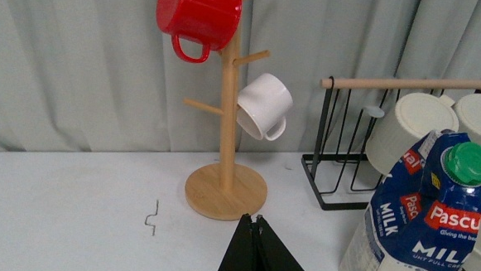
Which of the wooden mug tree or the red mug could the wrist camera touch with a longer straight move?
The wooden mug tree

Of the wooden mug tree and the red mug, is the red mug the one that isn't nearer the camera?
No

